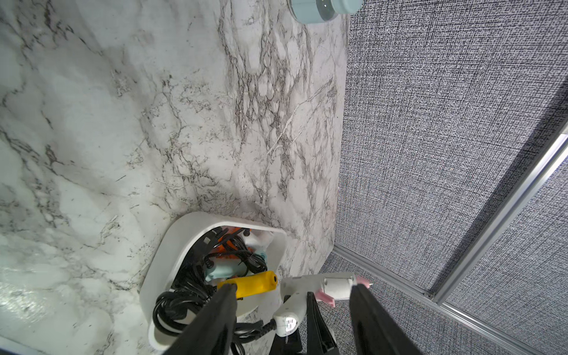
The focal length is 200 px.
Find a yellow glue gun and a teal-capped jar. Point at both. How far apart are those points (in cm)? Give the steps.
Yellow glue gun: pixel (261, 282), depth ≈ 30.1 cm
Teal-capped jar: pixel (310, 11), depth ≈ 29.8 cm
Gap across the image ≈ 39.1 cm
Depth gap = 30.1 - 29.8 = 0.3 cm
Straight-line distance = √(gap across the image² + depth gap²) = √(39.1² + 0.3²) = 39.1 cm
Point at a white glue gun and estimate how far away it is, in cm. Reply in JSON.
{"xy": [330, 286], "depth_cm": 33.2}
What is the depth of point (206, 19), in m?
0.228
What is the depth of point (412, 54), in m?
0.484
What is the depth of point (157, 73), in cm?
20.5
